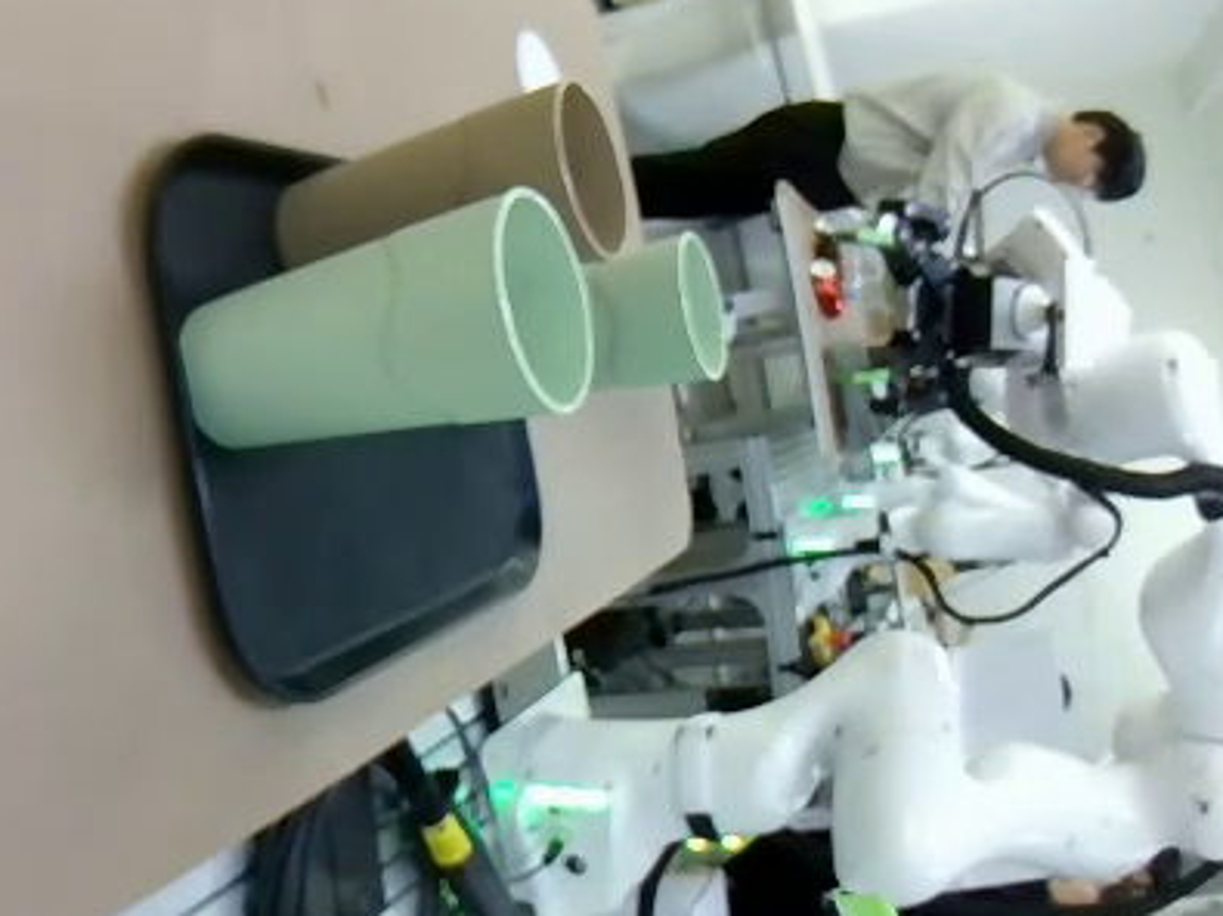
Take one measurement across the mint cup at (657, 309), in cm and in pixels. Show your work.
Real size ~ 7.9 cm
Edge pixels: (653, 244), (662, 383)
Size in pixels = sqrt((662 - 653)**2 + (383 - 244)**2) = 139 px
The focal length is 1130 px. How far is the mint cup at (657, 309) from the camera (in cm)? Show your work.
Distance from the camera = focal length * real size / size in pixels = 1130 * 7.9 / 139 = 64.2 cm
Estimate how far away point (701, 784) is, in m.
0.930
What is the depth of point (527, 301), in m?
0.460
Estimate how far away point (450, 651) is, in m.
0.649
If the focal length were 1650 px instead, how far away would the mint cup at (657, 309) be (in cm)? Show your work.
Distance from the camera = focal length * real size / size in pixels = 1650 * 7.9 / 139 = 93.8 cm
